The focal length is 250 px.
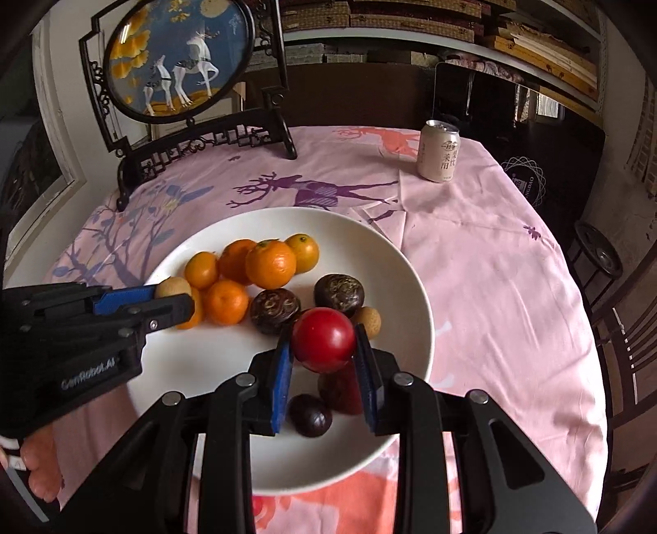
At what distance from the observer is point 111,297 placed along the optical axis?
0.366ft

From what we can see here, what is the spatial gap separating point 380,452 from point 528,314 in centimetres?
19.5

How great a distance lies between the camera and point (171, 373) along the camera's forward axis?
0.171 meters

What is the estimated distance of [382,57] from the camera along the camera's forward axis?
0.838 meters

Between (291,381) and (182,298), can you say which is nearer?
(182,298)

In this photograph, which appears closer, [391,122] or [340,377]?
[340,377]

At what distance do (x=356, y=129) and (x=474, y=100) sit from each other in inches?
104.20

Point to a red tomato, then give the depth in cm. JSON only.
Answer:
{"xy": [323, 339], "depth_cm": 10.1}

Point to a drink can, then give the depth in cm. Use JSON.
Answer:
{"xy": [438, 151], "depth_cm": 31.6}

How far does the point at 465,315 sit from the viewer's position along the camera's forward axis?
0.655ft

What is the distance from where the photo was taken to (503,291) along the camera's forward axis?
21.0cm

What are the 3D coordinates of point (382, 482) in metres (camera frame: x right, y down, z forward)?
(0.039, 0.144, 0.121)

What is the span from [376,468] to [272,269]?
16.3cm

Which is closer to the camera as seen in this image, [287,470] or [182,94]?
[287,470]

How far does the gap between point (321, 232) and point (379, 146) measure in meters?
0.299

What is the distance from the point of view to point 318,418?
13.2cm

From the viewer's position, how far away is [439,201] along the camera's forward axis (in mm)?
306

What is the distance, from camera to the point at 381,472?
0.414 ft

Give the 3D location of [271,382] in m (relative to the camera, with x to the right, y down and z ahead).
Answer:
(-0.018, 0.038, 0.076)

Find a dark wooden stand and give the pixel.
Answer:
(181, 62)
